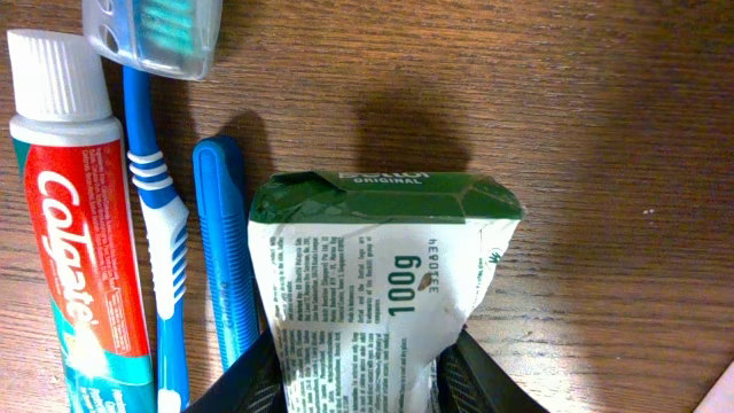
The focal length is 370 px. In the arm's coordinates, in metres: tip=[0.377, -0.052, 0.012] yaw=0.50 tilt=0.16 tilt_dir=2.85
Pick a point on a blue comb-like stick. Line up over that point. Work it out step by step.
Blue comb-like stick: pixel (229, 264)
Where the gripper would land: (364, 339)
Offset right in the image ≈ -0.038 m
Offset up in the image ≈ 0.014 m
Image right, in the arm's axes = (cos(yaw), sin(yaw)) = (cos(0.50), sin(0.50)) = (0.878, 0.479)
Image up, in the arm's axes = (-sin(yaw), cos(yaw)) = (-0.479, 0.878)
Move = offset right × image right + offset up × image up = -0.038 × (0.878, 0.479) + 0.014 × (-0.479, 0.878) = (-0.040, -0.006) m
Goal = tip + move = (0.377, -0.052) + (-0.040, -0.006) = (0.337, -0.058) m
Length of the move = √((-0.040)² + (-0.006)²) = 0.040 m
Lined up before the move (within 0.02 m)? 0.040 ≥ 0.02, so no
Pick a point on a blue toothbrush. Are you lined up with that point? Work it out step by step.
Blue toothbrush: pixel (155, 207)
Where the gripper would land: (364, 339)
Offset right in the image ≈ -0.058 m
Offset up in the image ≈ 0.029 m
Image right, in the arm's axes = (cos(yaw), sin(yaw)) = (cos(0.50), sin(0.50)) = (0.878, 0.479)
Image up, in the arm's axes = (-sin(yaw), cos(yaw)) = (-0.479, 0.878)
Move = offset right × image right + offset up × image up = -0.058 × (0.878, 0.479) + 0.029 × (-0.479, 0.878) = (-0.065, -0.002) m
Goal = tip + move = (0.377, -0.052) + (-0.065, -0.002) = (0.312, -0.054) m
Length of the move = √((-0.065)² + (-0.002)²) = 0.065 m
Lined up (within 0.02 m)? 0.065 ≥ 0.02, so no
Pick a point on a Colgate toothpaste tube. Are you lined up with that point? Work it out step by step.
Colgate toothpaste tube: pixel (75, 252)
Where the gripper would land: (364, 339)
Offset right in the image ≈ -0.076 m
Offset up in the image ≈ 0.019 m
Image right, in the arm's axes = (cos(yaw), sin(yaw)) = (cos(0.50), sin(0.50)) = (0.878, 0.479)
Image up, in the arm's axes = (-sin(yaw), cos(yaw)) = (-0.479, 0.878)
Move = offset right × image right + offset up × image up = -0.076 × (0.878, 0.479) + 0.019 × (-0.479, 0.878) = (-0.076, -0.020) m
Goal = tip + move = (0.377, -0.052) + (-0.076, -0.020) = (0.301, -0.072) m
Length of the move = √((-0.076)² + (-0.020)²) = 0.079 m
Lined up (within 0.02 m)? 0.079 ≥ 0.02, so no
